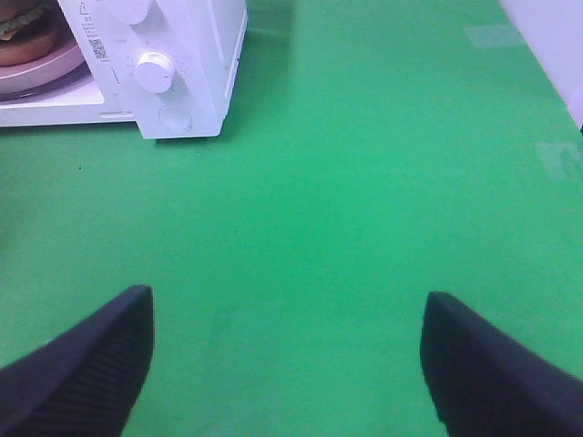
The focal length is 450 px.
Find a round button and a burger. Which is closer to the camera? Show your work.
Round button: pixel (155, 72), depth ≈ 44.2 cm
Burger: pixel (29, 26), depth ≈ 58.0 cm
Comparison: 44.2 < 58.0
Closer: round button
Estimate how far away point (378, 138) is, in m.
0.525
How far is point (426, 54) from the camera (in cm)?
62.4
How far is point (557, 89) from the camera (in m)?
0.557
